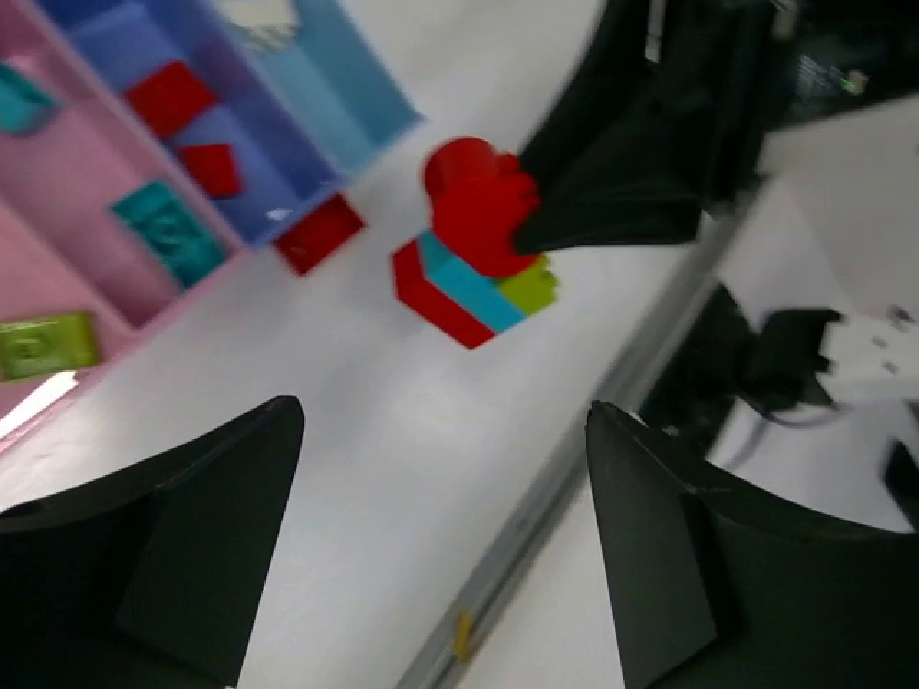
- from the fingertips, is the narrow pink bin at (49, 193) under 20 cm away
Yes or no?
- no
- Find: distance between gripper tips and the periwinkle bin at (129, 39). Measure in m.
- 0.350 m
